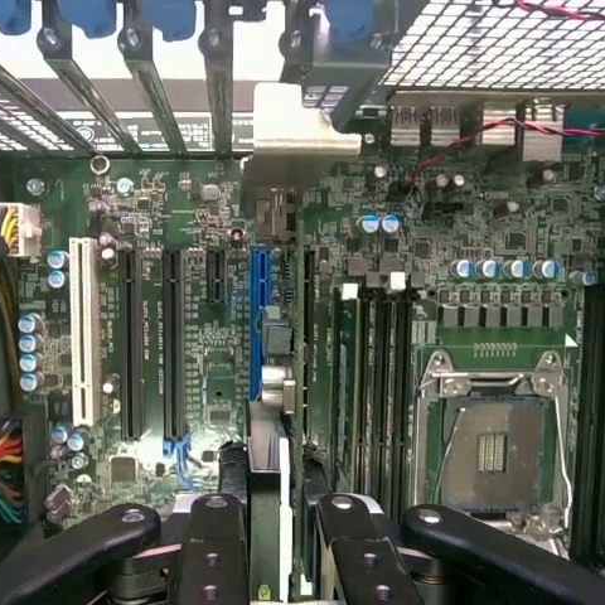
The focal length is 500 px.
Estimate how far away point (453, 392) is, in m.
0.237
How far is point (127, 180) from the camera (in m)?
0.231
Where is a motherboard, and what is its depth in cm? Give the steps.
Position in the image: (437, 280)
Opposite edges: (22, 351), (583, 337)
Apparent span = √((583 - 22)² + (351 - 337)²) = 561 px
Real span ≈ 27.0 cm
Distance = focal length · real span / apparent span = 500 · 27.0 / 561 = 24.1 cm
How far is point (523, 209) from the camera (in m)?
0.236
